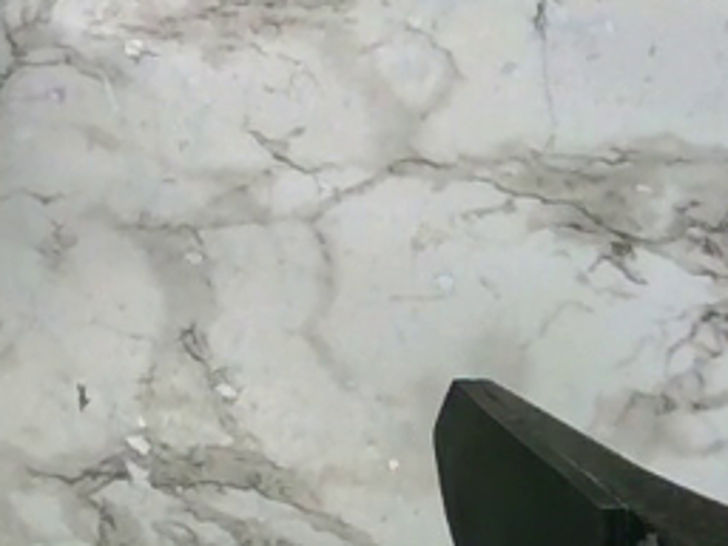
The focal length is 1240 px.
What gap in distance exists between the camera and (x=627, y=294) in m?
0.377

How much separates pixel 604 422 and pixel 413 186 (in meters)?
0.089

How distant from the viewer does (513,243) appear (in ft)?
1.262

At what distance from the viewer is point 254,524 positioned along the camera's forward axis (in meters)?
0.409

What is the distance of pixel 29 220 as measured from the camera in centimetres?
42.6

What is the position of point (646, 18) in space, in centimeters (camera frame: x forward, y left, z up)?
(37.2, -7.8, 7.3)

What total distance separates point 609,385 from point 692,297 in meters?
0.034

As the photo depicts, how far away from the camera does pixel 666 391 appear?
0.375 m

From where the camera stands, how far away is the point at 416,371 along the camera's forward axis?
0.393 m

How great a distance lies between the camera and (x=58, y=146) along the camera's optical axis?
422mm

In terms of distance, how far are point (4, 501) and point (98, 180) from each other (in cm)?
12.2

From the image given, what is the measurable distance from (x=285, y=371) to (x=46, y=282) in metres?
0.092

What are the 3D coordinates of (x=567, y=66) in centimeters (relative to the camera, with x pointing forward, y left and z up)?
(37.8, -5.7, 6.1)

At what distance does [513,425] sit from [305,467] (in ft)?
0.922

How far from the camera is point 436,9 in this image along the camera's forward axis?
387 mm

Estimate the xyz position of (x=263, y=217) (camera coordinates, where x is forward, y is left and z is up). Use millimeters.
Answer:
(404, 34, 18)

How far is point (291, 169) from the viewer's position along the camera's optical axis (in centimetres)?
40.0
